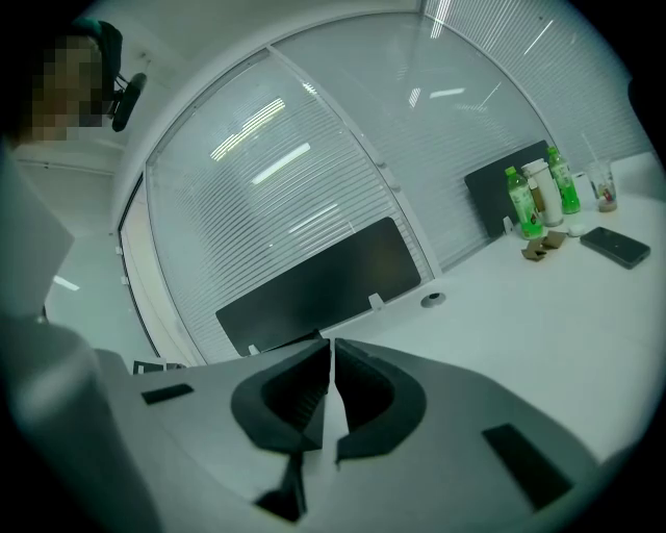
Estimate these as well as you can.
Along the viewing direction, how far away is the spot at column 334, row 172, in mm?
493mm
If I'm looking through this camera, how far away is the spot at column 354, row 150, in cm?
47.2cm
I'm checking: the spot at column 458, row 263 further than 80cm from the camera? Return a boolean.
false
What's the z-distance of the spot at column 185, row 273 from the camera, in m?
0.644m
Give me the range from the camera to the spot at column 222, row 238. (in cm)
58.8cm
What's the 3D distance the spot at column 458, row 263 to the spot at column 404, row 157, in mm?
403mm
